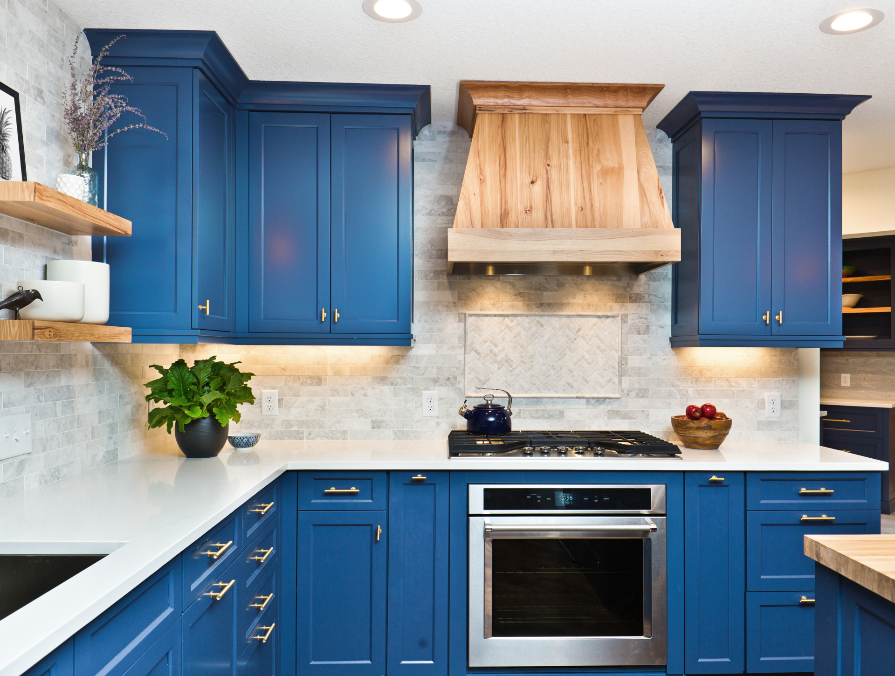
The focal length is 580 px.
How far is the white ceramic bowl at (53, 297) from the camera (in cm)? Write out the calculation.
Edges: (17, 284), (84, 286)
Physical span ≈ 19.2 cm
Span in the image = √((84 - 17)² + (286 - 284)²) = 67 px
Depth = focal length × physical span / span in the image = 580 × 19.2 / 67 = 166.2 cm
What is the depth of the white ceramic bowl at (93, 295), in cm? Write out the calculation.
Edges: (82, 260), (82, 323)
Physical span ≈ 19.8 cm
Span in the image = 323 - 260 = 63 px
Depth = focal length × physical span / span in the image = 580 × 19.8 / 63 = 182.3 cm
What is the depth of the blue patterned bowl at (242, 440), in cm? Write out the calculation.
Edges: (228, 438), (260, 436)
Physical span ≈ 14.7 cm
Span in the image = √((260 - 228)² + (438 - 436)²) = 32 px
Depth = focal length × physical span / span in the image = 580 × 14.7 / 32 = 266.4 cm
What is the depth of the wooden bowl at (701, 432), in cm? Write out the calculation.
Edges: (671, 421), (731, 424)
Physical span ≈ 27.7 cm
Span in the image = √((731 - 671)² + (424 - 421)²) = 60 px
Depth = focal length × physical span / span in the image = 580 × 27.7 / 60 = 267.8 cm
